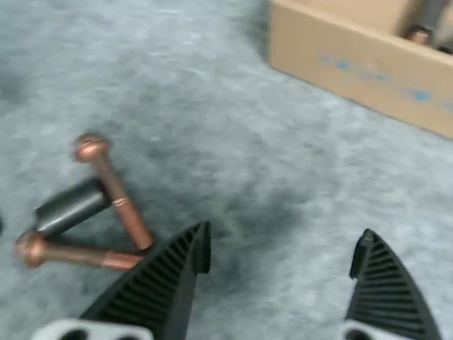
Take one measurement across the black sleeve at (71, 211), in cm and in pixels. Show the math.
Physical span ≈ 1.9 cm
Opposite edges: (60, 192), (78, 223)
Span in the image = √((78 - 60)² + (223 - 192)²) = 36 px
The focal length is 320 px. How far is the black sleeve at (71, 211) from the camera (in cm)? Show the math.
Depth = focal length × physical span / span in the image = 320 × 1.9 / 36 = 16.9 cm
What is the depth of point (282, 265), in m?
0.161
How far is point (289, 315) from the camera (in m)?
0.152
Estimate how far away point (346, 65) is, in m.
0.178
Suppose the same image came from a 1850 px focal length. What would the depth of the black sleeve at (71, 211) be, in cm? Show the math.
Depth = focal length × physical span / span in the image = 1850 × 1.9 / 36 = 97.6 cm
